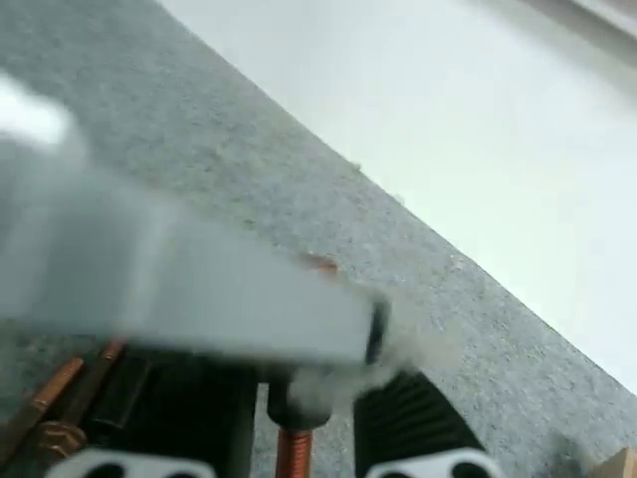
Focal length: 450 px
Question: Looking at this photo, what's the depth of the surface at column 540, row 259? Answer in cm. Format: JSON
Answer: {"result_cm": 44}

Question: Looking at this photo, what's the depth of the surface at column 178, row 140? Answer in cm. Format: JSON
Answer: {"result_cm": 39}

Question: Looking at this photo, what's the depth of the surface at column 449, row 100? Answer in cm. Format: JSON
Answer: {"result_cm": 45}

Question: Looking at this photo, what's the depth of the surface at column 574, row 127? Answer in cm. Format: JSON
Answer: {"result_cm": 40}

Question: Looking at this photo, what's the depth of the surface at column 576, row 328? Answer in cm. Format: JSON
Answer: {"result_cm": 44}

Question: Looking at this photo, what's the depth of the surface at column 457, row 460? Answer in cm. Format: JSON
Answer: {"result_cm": 8}

